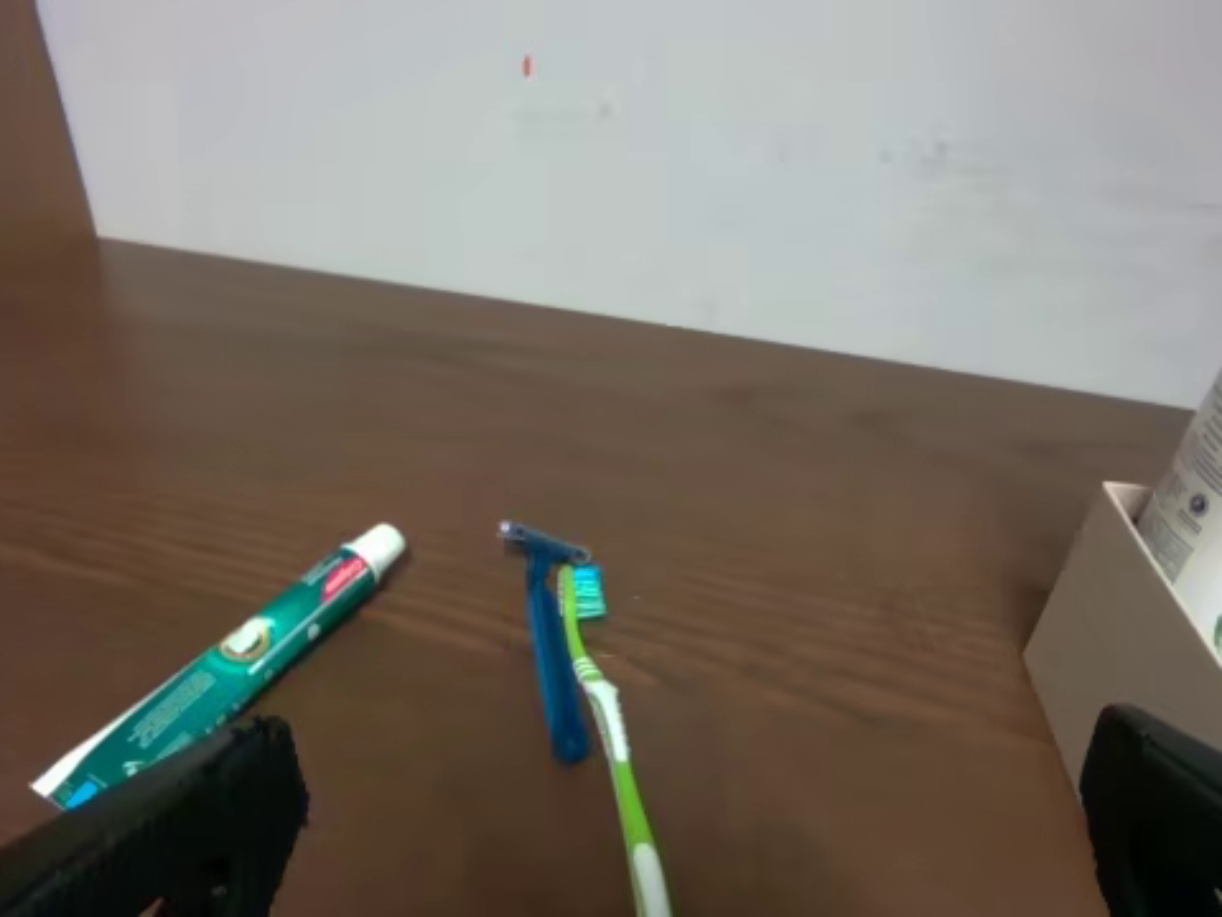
need width of the teal toothpaste tube at x=212, y=689
Tell me briefly.
Answer: Close to 2.4 cm.
Please tell me the depth of the white cap at x=380, y=543 as seen from the camera. Tell me briefly.
Answer: Approximately 34.6 cm.
Estimate the distance between the camera and the teal toothpaste tube at x=212, y=689. Tell me briefly.
Answer: That's 28.2 cm.
What's the z-distance of the green toothbrush at x=579, y=576 from the camera? Tell me briefly.
Answer: About 35.9 cm from the camera.
